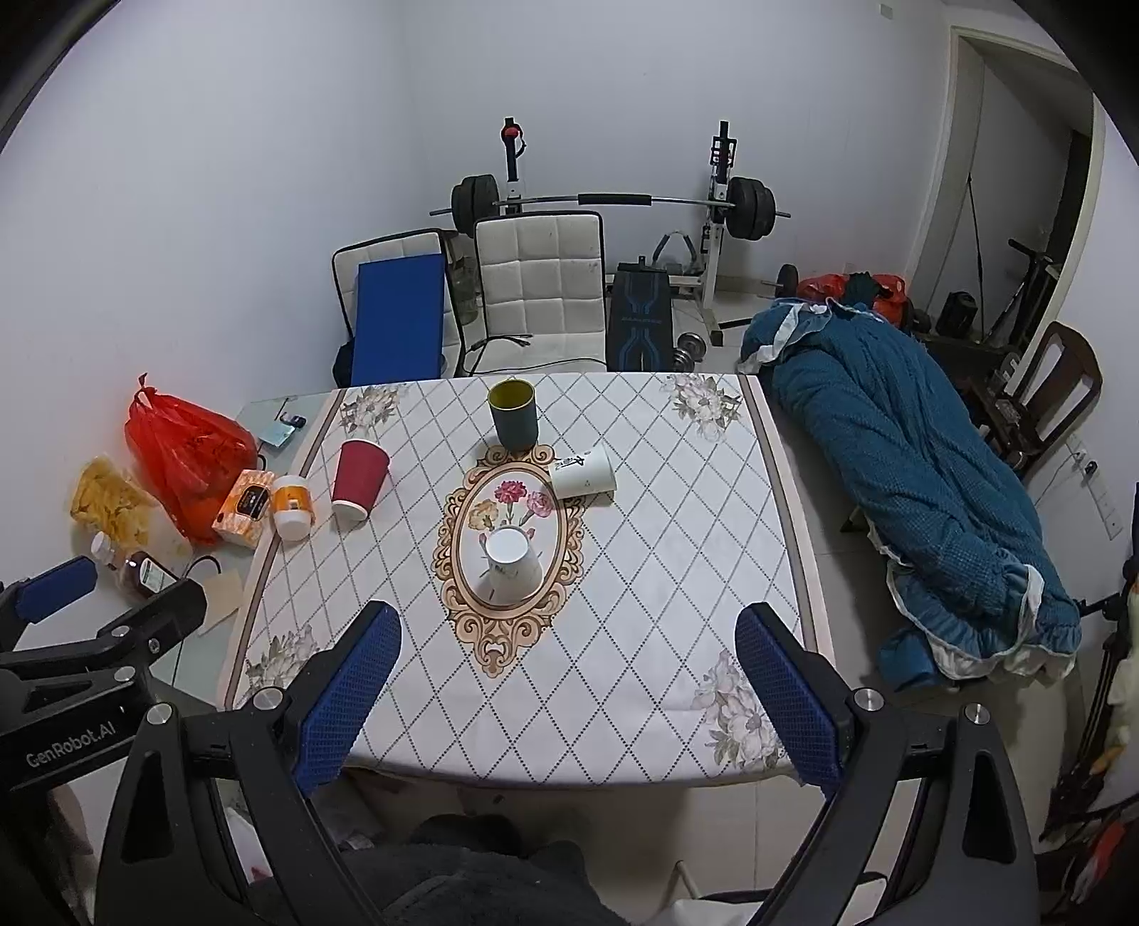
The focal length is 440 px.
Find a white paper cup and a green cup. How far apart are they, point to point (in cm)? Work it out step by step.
White paper cup: pixel (587, 474), depth ≈ 63.9 cm
Green cup: pixel (512, 399), depth ≈ 70.7 cm
Offset across the image ≈ 17.1 cm
Depth offset = 70.7 - 63.9 = 6.8 cm
Total distance = √(offset across the image² + depth offset²) = √(17.1² + 6.8²) = 18.4 cm
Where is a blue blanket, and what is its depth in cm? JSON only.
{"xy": [919, 422], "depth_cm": 120.1}
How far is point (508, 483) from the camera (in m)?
0.709
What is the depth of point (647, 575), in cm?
59.9
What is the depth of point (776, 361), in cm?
165.0
